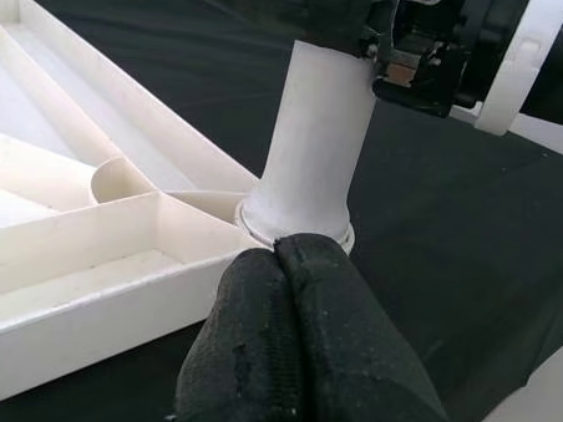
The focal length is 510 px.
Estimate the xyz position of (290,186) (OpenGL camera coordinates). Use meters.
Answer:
(0.004, 0.010, -0.209)

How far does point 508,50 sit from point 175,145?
21.2 cm

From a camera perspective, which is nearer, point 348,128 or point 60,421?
point 60,421

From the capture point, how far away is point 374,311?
0.238 ft

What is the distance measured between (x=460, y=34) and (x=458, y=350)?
154 millimetres

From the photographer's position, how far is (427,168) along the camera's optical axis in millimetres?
400

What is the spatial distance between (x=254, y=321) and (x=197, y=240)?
0.161m

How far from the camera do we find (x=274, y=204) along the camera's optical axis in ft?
0.704

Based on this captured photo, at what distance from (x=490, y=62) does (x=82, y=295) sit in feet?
0.572

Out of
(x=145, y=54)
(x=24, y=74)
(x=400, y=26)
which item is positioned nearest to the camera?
(x=400, y=26)

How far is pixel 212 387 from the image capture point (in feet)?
0.203

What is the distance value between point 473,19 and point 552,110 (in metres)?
0.040

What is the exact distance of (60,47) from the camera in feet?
1.398

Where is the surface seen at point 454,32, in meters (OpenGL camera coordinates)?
(0.051, 0.053, -0.154)

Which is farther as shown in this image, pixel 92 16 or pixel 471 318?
pixel 92 16

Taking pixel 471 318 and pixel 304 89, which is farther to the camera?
pixel 471 318

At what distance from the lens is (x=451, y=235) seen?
12.65 inches

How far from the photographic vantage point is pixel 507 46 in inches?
5.91

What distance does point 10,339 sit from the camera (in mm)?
149

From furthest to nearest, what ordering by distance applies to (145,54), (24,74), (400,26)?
1. (145,54)
2. (24,74)
3. (400,26)

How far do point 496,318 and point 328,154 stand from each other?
0.142m

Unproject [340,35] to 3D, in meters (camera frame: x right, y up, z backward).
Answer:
(0.019, 0.056, -0.162)

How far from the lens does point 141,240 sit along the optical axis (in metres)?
0.232
